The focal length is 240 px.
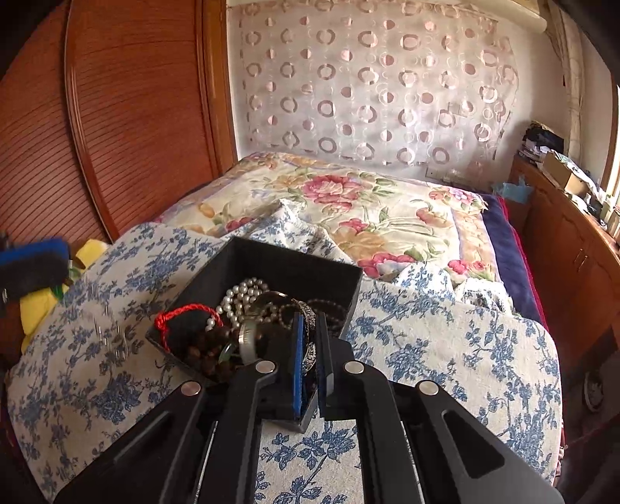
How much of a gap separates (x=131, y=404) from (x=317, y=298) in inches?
8.33

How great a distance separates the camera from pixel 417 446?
2.05 inches

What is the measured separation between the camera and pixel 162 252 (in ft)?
0.981

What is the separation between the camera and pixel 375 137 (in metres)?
1.663

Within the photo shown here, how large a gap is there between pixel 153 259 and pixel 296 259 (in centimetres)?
22.8

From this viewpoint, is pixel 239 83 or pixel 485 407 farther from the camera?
pixel 239 83

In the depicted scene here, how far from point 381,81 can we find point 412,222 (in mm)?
1296

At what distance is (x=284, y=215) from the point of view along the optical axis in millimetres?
785

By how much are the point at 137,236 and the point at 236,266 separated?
9.96 inches

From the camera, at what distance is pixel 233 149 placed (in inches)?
80.85

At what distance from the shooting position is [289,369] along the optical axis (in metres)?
0.081

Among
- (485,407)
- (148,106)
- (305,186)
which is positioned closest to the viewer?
(485,407)

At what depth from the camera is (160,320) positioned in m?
0.148

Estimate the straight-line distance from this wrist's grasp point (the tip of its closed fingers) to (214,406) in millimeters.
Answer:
74

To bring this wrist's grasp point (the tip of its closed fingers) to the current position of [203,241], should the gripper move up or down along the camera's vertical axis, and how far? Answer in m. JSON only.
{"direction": "up", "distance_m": 0.065}

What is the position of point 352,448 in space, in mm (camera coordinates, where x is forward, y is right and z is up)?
(132, 31, -135)

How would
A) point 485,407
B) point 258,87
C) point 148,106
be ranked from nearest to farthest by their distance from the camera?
point 485,407 < point 148,106 < point 258,87

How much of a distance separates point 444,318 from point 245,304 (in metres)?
0.197

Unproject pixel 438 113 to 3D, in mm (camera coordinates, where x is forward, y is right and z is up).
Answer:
(1341, 976, 1109)

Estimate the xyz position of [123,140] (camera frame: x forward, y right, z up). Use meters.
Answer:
(0.616, -0.707, 0.460)

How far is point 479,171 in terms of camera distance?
1.443 m

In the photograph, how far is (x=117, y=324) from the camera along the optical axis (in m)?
0.207

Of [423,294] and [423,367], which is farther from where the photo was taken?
[423,294]

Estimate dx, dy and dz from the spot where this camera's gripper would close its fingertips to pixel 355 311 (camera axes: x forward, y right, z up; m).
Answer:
(0.094, 0.044, -0.011)

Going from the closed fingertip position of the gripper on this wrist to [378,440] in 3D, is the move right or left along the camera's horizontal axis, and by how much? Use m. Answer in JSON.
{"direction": "right", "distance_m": 0.017}

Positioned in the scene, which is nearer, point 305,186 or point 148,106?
point 148,106

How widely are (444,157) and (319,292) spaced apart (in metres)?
1.895
